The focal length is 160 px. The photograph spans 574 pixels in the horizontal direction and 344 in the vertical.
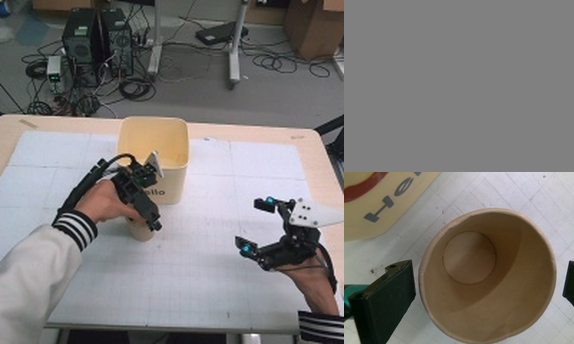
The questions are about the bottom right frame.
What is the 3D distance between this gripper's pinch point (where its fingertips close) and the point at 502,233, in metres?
0.030

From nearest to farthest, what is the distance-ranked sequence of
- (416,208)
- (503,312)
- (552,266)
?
(552,266) < (503,312) < (416,208)

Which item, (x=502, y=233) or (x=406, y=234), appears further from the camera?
(x=406, y=234)

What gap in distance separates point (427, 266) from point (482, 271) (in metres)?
0.092

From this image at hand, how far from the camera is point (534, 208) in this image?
0.516ft

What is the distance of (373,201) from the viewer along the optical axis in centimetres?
8.2

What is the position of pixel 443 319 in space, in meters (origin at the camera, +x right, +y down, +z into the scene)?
(-0.008, 0.034, 0.086)

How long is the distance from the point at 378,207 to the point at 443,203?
0.069 metres

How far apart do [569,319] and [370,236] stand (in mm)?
232

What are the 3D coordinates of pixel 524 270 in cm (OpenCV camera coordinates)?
(4.7, 0.9, 10.8)

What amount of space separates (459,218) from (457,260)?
0.086 m

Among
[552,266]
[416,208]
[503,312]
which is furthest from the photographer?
[416,208]

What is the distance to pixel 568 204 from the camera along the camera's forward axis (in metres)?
0.160

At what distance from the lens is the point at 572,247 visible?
0.167 metres

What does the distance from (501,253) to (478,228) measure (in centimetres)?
3.2

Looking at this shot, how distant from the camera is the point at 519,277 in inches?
4.41

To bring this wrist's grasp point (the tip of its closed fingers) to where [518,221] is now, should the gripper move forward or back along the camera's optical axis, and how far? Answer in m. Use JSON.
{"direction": "back", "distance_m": 0.031}

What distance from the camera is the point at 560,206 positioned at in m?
0.160

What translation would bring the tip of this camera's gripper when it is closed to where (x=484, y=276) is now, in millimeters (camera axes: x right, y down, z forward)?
(7, 12, 49)

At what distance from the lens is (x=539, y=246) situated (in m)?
0.085

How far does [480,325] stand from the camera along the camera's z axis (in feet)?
0.317

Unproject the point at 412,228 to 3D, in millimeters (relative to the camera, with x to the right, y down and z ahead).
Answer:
(-43, -27, 150)

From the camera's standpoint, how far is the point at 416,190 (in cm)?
12.4

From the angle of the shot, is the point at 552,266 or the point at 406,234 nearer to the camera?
the point at 552,266

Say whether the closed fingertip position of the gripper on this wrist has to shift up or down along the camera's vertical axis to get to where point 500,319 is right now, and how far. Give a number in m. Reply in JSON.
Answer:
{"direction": "down", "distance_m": 0.032}

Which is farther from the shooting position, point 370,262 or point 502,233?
point 370,262

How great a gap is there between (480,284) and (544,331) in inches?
4.18
